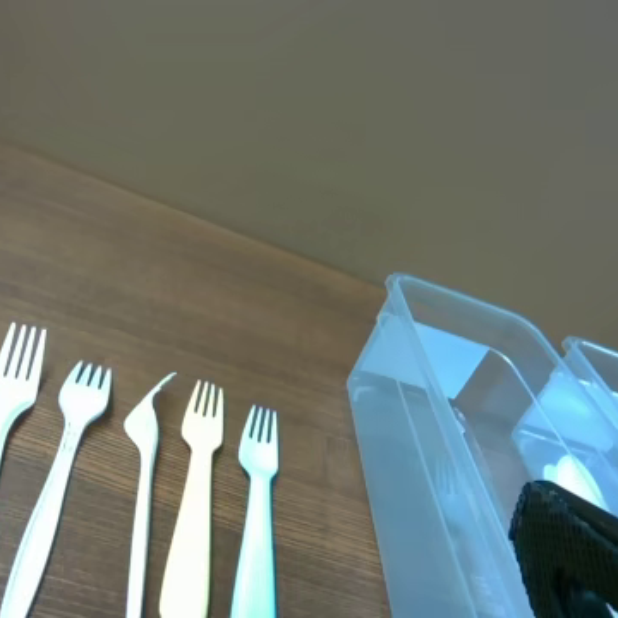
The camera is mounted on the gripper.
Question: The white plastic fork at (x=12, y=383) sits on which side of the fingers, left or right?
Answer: left

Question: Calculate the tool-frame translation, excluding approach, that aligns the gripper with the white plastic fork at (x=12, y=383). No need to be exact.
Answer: 0.14 metres to the left and 0.11 metres down

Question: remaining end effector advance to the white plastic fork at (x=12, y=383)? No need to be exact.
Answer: 0.20 metres

